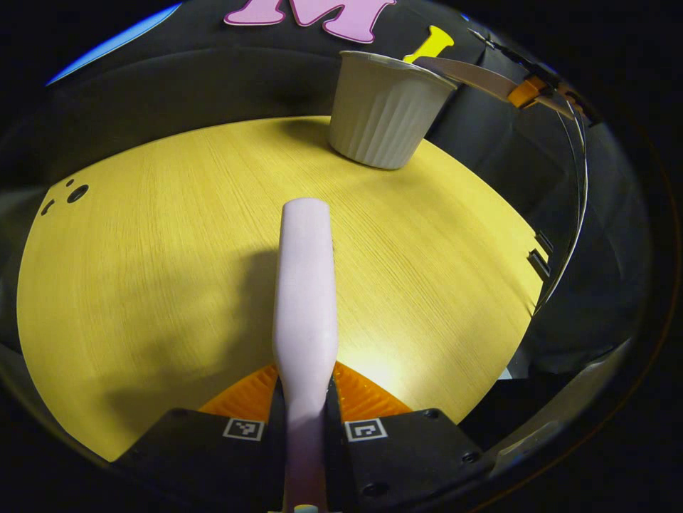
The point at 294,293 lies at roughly 0.12 m from the camera.
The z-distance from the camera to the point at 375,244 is 0.29 m.
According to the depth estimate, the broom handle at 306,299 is 0.12 m from the camera.
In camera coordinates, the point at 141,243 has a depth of 0.19 m.
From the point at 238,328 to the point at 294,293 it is 0.10 m.
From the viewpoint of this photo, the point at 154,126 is 0.27 m away.
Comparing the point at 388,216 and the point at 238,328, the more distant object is the point at 388,216.
